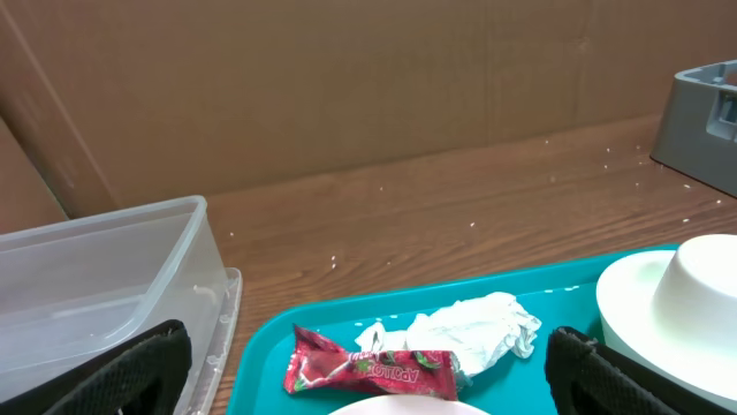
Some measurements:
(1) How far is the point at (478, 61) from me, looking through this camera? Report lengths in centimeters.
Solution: About 56.8 cm
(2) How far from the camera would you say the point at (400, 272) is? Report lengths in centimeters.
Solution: About 37.7 cm
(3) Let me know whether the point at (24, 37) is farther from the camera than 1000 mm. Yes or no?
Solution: No
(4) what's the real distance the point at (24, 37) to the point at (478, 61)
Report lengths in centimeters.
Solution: About 67.0 cm
